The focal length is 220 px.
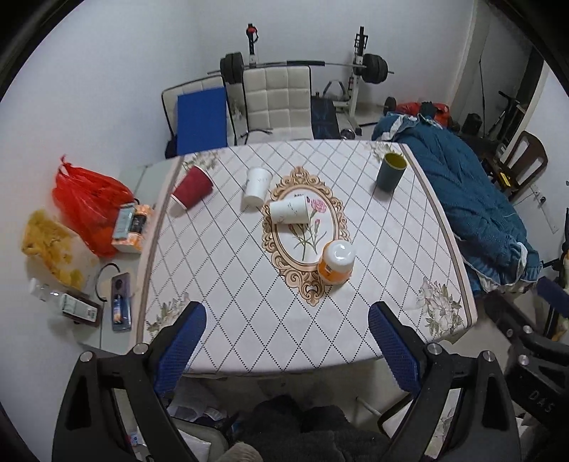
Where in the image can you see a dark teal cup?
[391, 171]

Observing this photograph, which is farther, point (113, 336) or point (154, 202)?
point (154, 202)

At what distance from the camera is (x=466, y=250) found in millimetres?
935

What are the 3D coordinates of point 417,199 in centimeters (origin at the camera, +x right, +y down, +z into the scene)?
(40.2, -12.9, 57.6)

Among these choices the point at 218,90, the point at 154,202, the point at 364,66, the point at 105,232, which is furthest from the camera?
the point at 364,66

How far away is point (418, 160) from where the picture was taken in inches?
49.01

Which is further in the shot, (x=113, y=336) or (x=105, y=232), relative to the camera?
(x=105, y=232)

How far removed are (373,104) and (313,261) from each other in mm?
2521

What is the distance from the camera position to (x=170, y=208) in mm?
583

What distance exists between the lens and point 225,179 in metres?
0.627

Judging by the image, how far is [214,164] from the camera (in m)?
0.664

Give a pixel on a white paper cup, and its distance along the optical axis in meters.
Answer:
[288, 210], 0.493 meters

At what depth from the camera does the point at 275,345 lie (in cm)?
40.2

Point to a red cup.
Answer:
(190,187)

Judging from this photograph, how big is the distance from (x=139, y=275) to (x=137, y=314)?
10.5 centimetres

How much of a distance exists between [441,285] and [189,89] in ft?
4.803

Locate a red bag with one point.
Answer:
(88, 206)

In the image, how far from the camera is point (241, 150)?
2.278ft

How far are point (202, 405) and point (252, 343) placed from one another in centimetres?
76.2

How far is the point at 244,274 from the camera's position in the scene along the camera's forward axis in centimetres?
48.0

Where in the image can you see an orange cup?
(336, 262)

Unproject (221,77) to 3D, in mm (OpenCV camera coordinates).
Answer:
(-363, -923, 935)

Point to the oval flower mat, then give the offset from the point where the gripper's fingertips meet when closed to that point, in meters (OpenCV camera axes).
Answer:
(304,235), offset (0.044, -0.050, 0.395)
